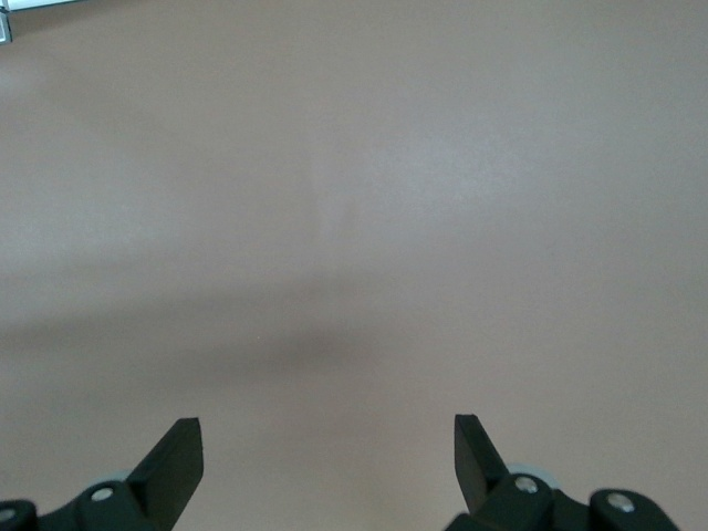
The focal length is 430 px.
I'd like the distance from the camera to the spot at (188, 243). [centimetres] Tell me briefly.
The depth of the spot at (188, 243) is 63.2 centimetres.
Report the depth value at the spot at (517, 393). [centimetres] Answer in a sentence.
The spot at (517, 393) lies at roughly 62.5 centimetres from the camera.
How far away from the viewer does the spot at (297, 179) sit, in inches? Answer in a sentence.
The camera is separated from the spot at (297, 179) by 24.0 inches.
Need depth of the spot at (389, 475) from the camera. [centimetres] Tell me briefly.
The depth of the spot at (389, 475) is 65.3 centimetres.
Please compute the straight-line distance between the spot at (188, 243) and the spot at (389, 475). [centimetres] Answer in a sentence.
The direct distance between the spot at (188, 243) and the spot at (389, 475) works out to 46.4 centimetres.
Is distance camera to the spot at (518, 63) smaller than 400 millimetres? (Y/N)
N.
